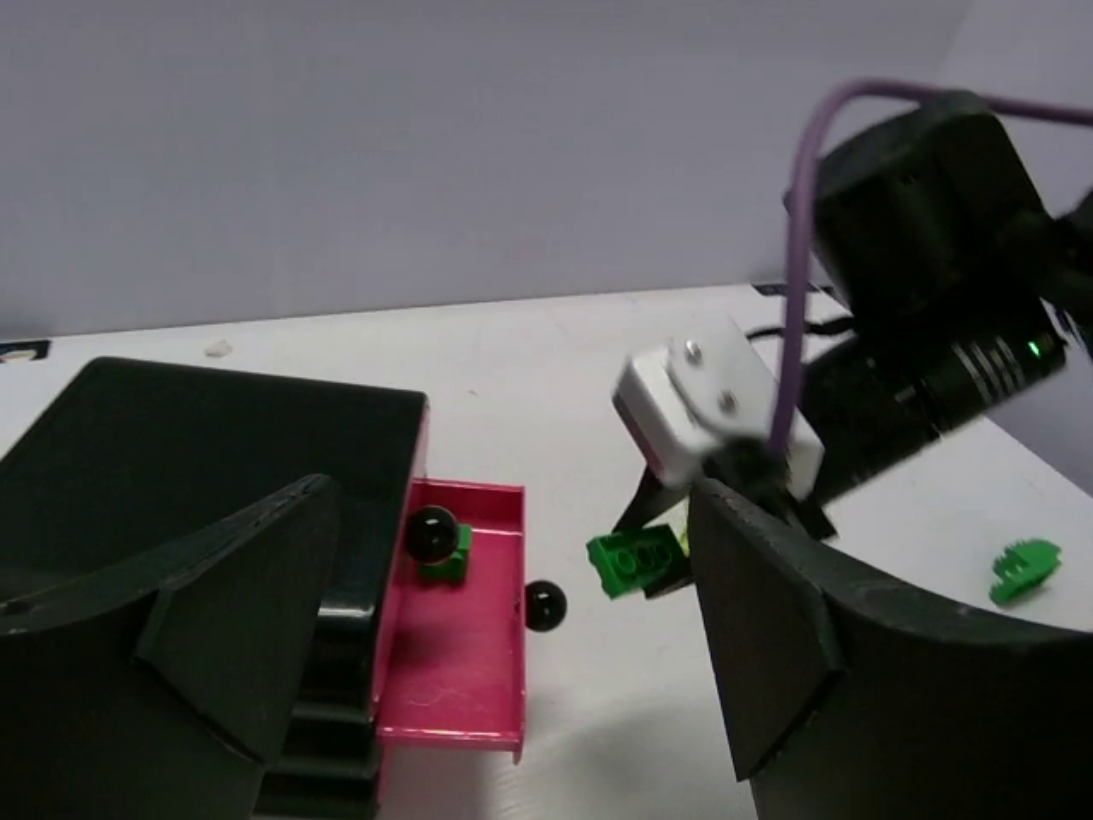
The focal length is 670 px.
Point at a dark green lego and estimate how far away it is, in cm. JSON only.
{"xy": [632, 562], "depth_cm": 34.1}
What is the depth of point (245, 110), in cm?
60.0
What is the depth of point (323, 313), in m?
0.762
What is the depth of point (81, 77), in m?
0.542
